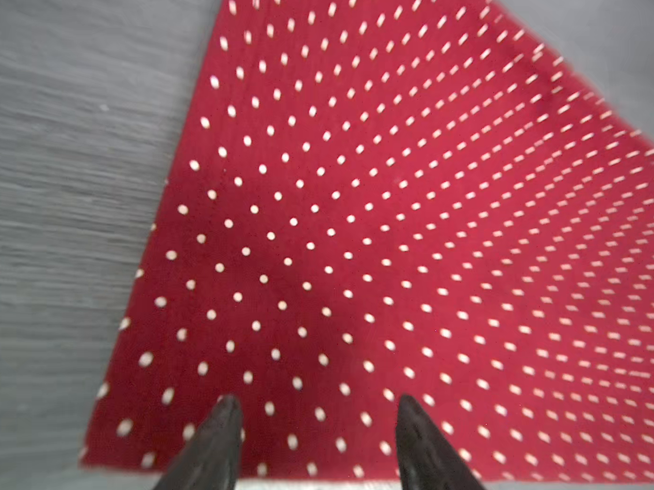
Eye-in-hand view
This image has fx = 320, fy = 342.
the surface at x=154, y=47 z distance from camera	12.8cm.
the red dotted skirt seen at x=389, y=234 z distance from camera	15.7cm.
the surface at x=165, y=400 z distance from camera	10.9cm.
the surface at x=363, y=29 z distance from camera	16.8cm.
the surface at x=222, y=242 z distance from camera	12.5cm.
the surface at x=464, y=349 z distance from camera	16.3cm.
